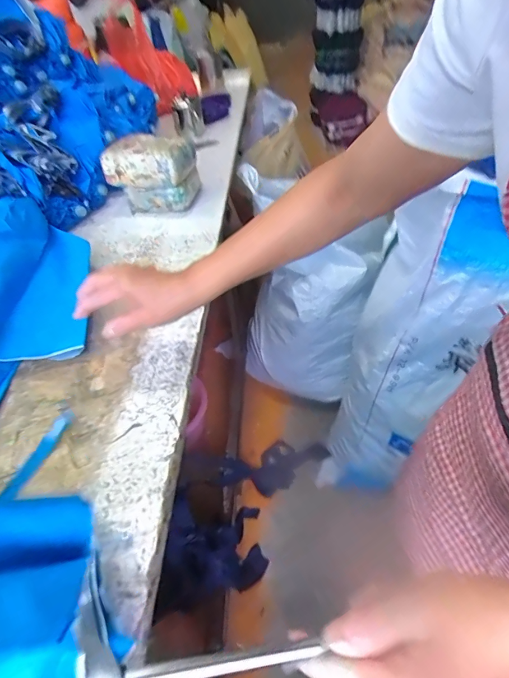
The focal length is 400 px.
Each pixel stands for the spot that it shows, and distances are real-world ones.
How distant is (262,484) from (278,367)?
13.67 inches

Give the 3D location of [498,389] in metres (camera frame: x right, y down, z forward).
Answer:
(0.212, 0.044, 0.345)

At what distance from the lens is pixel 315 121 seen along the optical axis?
8.526 feet

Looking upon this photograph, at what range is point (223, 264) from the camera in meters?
0.427

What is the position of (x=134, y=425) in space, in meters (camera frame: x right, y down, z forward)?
(-0.139, 0.101, 0.459)

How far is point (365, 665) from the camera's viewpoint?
0.660ft

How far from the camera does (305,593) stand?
918 millimetres

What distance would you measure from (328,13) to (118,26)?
149.0 cm

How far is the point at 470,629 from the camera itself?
19.4 cm

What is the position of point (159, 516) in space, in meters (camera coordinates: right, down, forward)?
(-0.092, 0.173, 0.384)

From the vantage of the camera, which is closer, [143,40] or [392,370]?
[392,370]

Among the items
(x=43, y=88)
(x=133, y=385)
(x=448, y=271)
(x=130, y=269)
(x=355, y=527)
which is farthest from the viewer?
(x=355, y=527)

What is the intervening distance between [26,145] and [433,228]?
77.5cm

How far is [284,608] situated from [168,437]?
701 mm

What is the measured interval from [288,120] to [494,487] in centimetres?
138.2

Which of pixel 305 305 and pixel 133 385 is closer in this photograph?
pixel 133 385

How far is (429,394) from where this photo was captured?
2.934 ft

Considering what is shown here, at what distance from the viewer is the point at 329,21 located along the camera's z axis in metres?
2.107

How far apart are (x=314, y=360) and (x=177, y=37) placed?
2.213m

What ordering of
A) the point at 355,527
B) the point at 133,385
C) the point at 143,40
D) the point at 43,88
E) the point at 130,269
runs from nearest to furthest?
the point at 130,269, the point at 133,385, the point at 43,88, the point at 355,527, the point at 143,40

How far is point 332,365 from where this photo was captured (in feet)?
3.944

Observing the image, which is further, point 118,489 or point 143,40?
point 143,40

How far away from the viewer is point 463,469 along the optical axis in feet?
1.404
